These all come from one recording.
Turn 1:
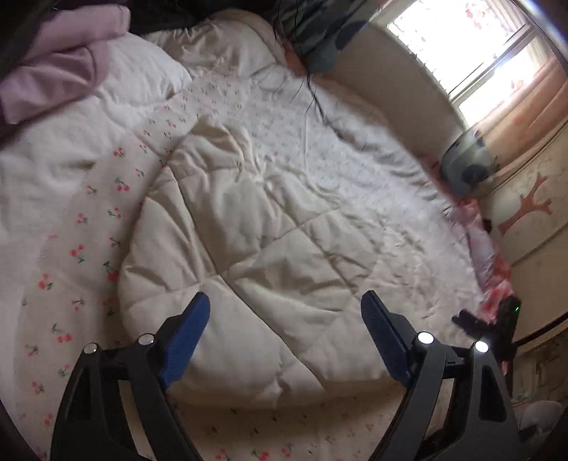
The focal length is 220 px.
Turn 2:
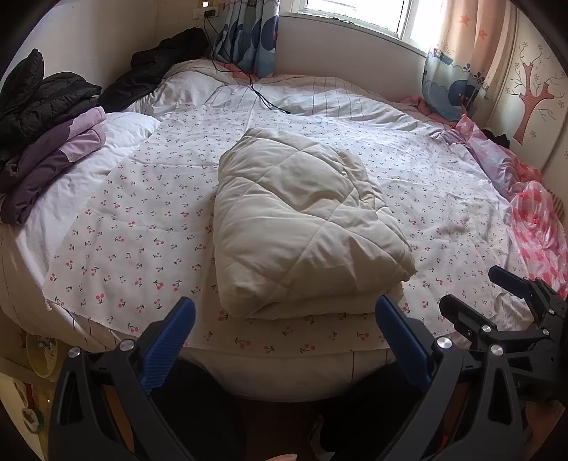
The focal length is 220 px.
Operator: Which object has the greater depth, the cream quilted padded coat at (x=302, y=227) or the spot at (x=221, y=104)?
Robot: the spot at (x=221, y=104)
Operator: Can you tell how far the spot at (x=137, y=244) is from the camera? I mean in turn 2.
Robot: 0.296 meters
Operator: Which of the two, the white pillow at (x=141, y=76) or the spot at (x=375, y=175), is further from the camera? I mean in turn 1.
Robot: the spot at (x=375, y=175)
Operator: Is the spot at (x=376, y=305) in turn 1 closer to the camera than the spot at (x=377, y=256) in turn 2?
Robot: yep
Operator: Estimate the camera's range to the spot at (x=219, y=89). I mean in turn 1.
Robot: 0.382 meters
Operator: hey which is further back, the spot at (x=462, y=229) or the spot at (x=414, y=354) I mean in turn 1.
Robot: the spot at (x=462, y=229)
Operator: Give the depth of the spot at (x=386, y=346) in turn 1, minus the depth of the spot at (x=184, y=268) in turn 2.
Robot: -0.208 meters
